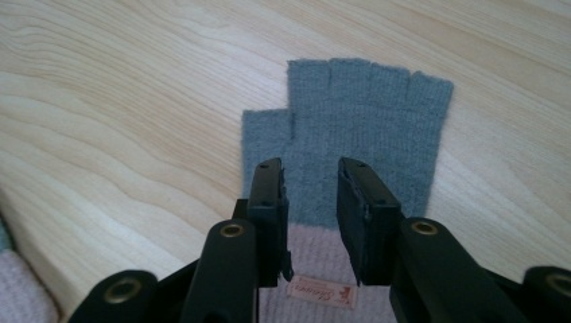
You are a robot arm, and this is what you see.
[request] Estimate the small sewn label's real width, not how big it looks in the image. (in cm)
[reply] Looks like 1.2 cm.
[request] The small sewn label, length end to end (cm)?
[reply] Roughly 3.5 cm at its longest.
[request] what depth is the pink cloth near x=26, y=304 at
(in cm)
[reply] Approximately 14.9 cm.
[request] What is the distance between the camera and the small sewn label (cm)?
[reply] Looks like 15.1 cm.
